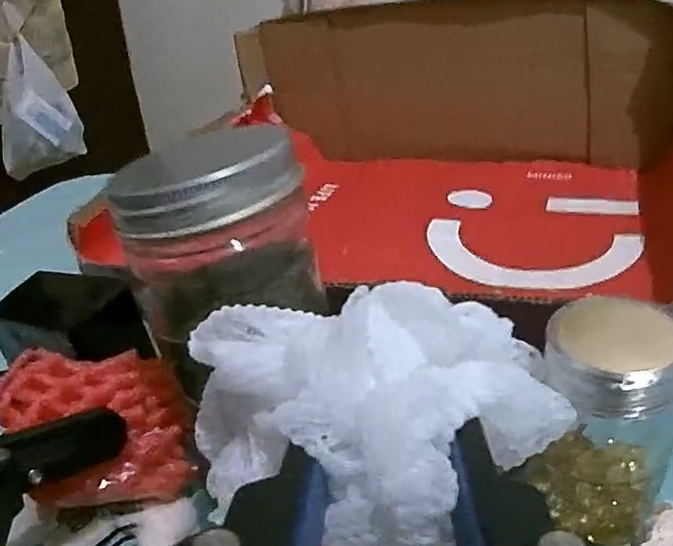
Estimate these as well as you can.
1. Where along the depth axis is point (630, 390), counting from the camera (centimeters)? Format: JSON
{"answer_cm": 12.7}
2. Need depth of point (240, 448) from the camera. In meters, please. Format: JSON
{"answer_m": 0.135}
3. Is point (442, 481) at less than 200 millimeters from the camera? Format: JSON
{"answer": true}
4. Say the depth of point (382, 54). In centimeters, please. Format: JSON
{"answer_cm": 46.6}
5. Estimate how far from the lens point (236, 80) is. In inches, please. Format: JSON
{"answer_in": 58.9}
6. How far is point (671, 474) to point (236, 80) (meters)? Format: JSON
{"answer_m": 1.490}
